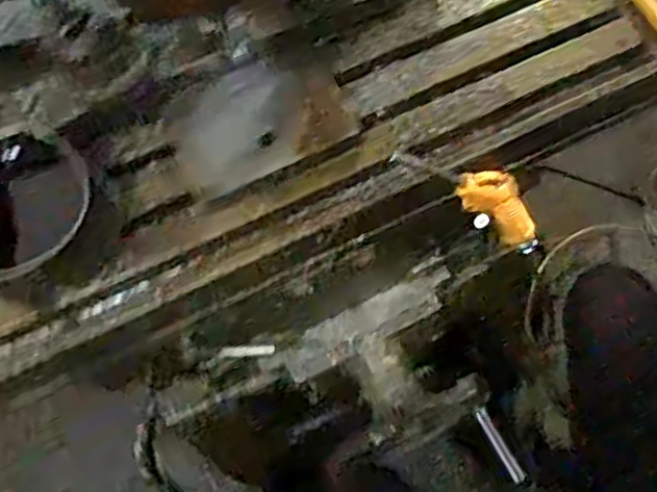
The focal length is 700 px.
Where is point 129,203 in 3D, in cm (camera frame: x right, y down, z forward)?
(-14.5, -3.4, 56.7)

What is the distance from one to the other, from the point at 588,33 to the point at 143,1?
0.35 meters

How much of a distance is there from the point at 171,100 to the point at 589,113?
0.34m

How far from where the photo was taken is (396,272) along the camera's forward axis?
67.5 cm

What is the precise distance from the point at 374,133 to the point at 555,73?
0.17m

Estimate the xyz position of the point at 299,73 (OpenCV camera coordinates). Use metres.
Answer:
(-0.022, -0.138, 0.566)

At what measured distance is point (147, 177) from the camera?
56.9 centimetres

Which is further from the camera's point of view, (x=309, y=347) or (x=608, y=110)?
(x=309, y=347)

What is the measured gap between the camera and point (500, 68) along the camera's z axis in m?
0.57

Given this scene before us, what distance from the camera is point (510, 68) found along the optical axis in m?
0.57

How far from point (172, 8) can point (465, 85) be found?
0.763 feet

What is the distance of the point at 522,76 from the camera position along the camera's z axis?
0.56 metres

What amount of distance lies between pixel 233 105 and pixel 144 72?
0.221ft

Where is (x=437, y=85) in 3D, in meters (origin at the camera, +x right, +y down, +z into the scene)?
(0.090, -0.133, 0.568)

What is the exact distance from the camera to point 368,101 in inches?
21.80

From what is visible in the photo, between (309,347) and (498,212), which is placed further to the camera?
(309,347)

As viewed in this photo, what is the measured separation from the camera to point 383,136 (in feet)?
1.81

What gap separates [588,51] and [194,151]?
0.33 metres

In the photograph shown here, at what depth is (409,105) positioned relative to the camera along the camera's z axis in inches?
22.09

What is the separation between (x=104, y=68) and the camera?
1.769 ft
